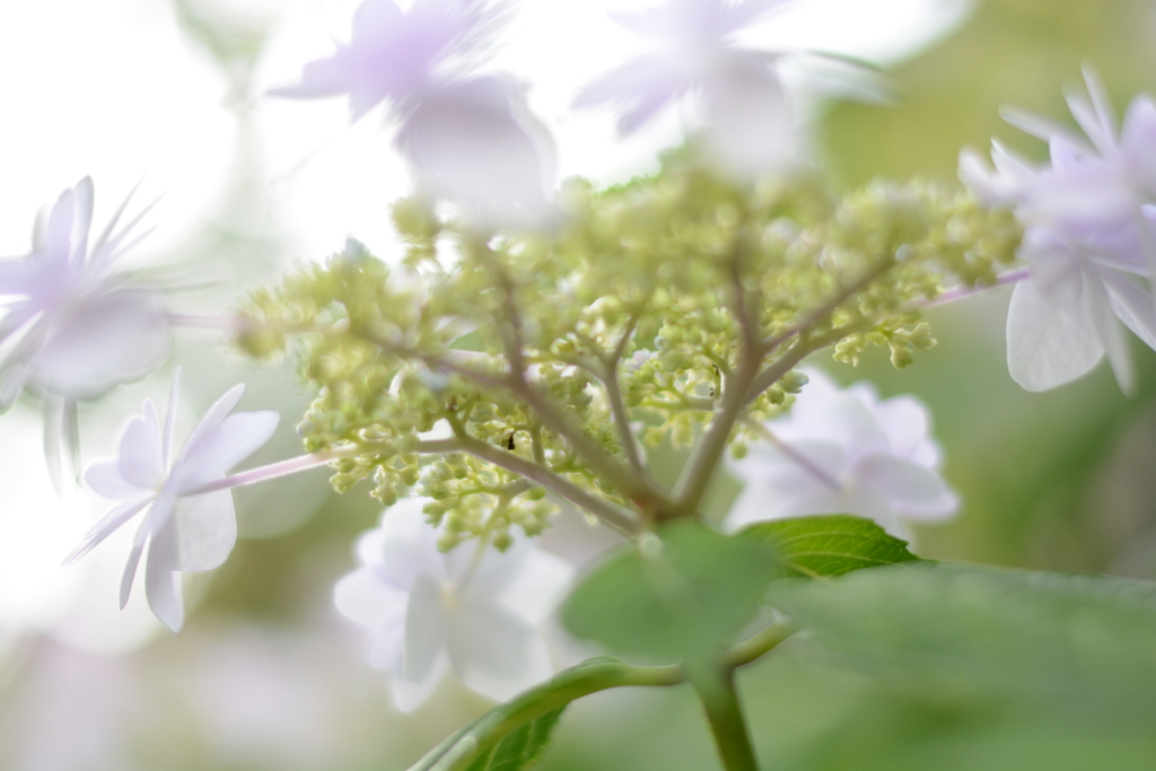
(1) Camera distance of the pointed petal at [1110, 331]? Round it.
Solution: Around 0.15 meters.
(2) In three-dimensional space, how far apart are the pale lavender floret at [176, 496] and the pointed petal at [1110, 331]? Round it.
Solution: Just about 0.12 meters.
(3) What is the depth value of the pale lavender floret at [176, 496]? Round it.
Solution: I'd say 0.16 meters.
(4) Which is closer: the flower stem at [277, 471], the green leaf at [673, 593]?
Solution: The green leaf, it seems.
